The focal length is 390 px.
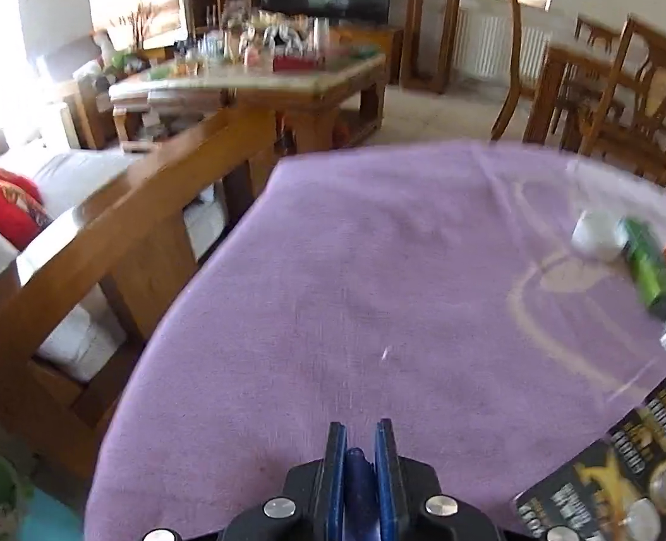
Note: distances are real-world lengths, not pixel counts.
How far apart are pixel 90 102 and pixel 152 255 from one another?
2341mm

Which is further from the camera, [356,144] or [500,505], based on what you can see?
[356,144]

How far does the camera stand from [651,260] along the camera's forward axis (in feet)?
0.624

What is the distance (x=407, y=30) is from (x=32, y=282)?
3.357 metres

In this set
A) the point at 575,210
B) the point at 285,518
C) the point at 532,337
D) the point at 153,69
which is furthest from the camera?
the point at 153,69

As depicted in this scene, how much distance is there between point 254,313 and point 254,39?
233.7 centimetres

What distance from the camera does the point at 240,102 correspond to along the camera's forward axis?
1.669 meters

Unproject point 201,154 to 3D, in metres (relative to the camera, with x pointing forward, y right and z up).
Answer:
(0.753, -0.269, 0.244)

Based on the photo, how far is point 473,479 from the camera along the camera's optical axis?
11.2cm

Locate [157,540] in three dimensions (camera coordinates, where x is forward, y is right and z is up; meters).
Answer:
(0.061, -0.038, -0.054)

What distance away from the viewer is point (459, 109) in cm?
277.5

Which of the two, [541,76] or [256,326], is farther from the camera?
[541,76]

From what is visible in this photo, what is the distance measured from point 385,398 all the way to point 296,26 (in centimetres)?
233.5

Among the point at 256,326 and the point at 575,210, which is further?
the point at 575,210

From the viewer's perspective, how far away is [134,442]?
124mm

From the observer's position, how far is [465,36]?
2922mm

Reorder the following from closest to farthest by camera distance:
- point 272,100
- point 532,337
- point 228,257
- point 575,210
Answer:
point 532,337, point 228,257, point 575,210, point 272,100

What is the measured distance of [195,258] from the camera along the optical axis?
36.07 inches

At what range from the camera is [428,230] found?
0.708ft

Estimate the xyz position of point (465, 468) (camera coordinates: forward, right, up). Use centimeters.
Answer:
(11.5, 4.5, -6.6)

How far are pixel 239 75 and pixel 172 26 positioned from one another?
8.926 ft

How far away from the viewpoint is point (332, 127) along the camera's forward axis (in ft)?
6.238

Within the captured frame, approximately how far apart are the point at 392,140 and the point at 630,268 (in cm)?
216.5
